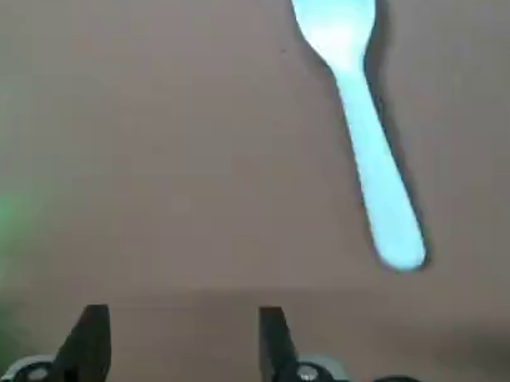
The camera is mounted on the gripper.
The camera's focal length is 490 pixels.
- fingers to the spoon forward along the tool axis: 7 centimeters
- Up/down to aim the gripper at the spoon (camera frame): Up
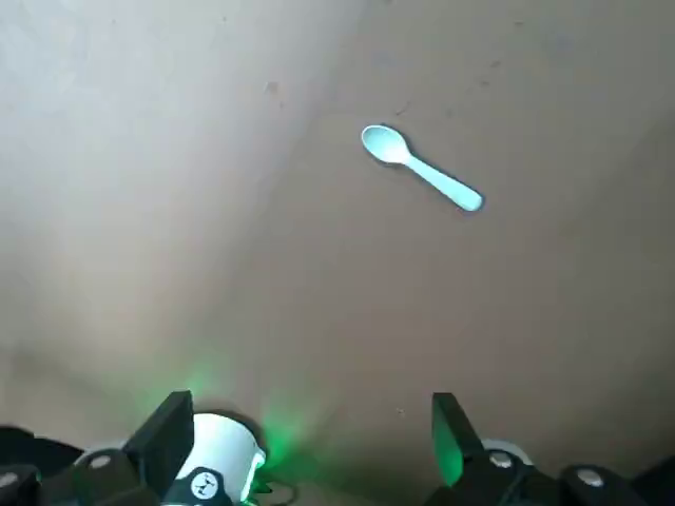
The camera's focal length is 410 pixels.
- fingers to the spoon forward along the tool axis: 31 centimeters
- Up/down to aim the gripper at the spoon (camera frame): Up
